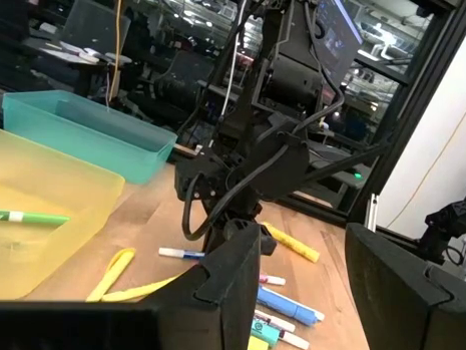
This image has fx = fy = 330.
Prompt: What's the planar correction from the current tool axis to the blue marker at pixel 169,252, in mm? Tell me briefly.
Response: The gripper should go 146 mm left and 171 mm down.

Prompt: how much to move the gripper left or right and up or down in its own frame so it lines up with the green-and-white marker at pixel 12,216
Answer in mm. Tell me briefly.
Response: You'd move 298 mm left and 98 mm down.

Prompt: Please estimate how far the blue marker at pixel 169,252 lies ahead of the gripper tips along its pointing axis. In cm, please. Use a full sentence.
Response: In the pointing direction, the distance still to close between the jaws and the blue marker at pixel 169,252 is 26.7 cm.

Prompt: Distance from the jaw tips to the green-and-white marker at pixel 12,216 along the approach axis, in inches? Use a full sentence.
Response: The fingertips would draw level with the green-and-white marker at pixel 12,216 after a forward move of 8.7 in.

